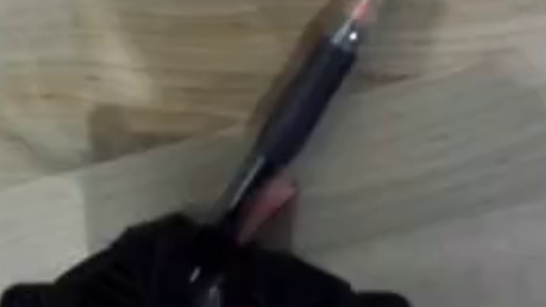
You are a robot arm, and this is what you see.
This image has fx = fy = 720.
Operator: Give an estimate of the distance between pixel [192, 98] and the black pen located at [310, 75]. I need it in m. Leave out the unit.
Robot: 0.030
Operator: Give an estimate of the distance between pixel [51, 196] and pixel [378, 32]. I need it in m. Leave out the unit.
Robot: 0.097
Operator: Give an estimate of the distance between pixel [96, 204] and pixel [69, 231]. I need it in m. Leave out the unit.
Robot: 0.013
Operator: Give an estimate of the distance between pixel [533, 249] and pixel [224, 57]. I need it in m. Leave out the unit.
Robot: 0.105
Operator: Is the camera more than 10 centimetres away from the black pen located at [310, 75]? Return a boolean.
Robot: true
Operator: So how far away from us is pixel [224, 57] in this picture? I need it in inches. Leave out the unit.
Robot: 7.1
